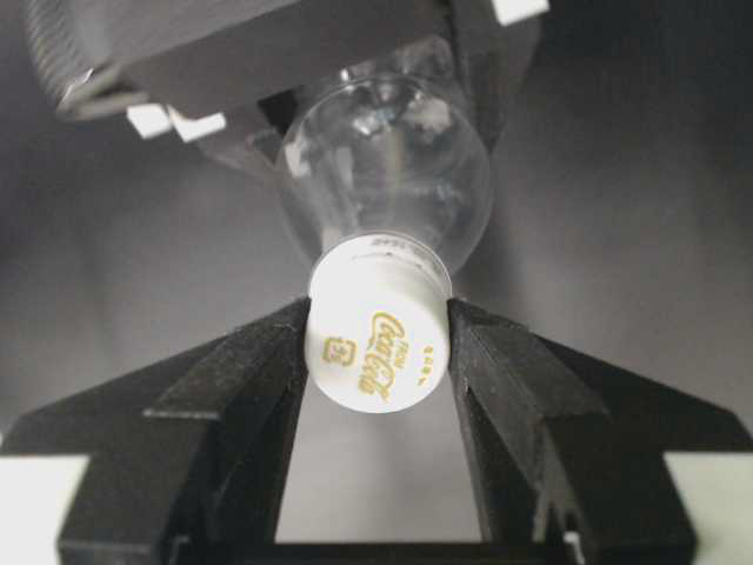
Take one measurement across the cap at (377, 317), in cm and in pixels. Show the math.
Real size: about 3.9 cm
Endpoints: (374, 412), (381, 233)
Apparent size = sqrt((381 - 374)^2 + (412 - 233)^2) = 179 px
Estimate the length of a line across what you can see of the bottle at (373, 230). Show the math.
Real size: about 5.8 cm
Endpoints: (298, 242), (489, 213)
Apparent size = sqrt((489 - 298)^2 + (242 - 213)^2) = 193 px
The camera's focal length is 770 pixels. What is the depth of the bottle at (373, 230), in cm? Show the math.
Depth = focal length * real size / apparent size = 770 * 5.8 / 193 = 23.1 cm
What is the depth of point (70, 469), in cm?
7.9
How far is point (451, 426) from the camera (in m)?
0.401
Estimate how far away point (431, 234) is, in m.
0.213
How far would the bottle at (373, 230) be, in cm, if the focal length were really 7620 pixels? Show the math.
Depth = focal length * real size / apparent size = 7620 * 5.8 / 193 = 229.0 cm
